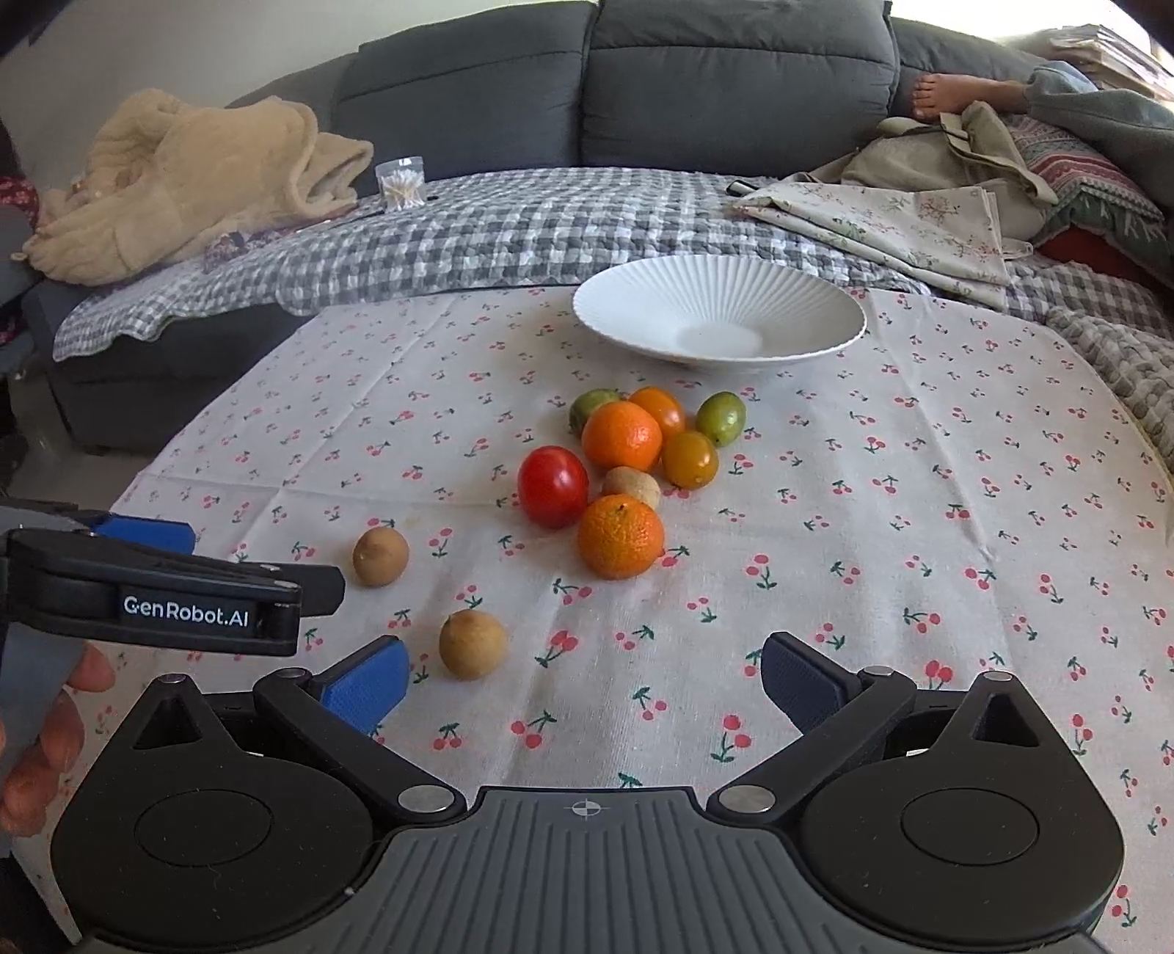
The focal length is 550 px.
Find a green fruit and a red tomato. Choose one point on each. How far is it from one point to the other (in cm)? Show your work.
Green fruit: pixel (723, 415), depth: about 29.3 cm
Red tomato: pixel (552, 478), depth: about 25.2 cm
Difference in the image plane: about 9.9 cm
Depth difference = 29.3 - 25.2 = 4.1 cm
Distance = sqrt(difference in the image plane^2 + depth difference^2) = sqrt(9.9^2 + 4.1^2) = 10.7 cm
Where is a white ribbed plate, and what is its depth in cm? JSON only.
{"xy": [687, 310], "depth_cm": 42.4}
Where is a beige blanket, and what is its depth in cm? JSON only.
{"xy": [177, 173], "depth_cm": 77.4}
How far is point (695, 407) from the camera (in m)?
0.337
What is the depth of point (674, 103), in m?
0.772
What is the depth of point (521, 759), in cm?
17.7
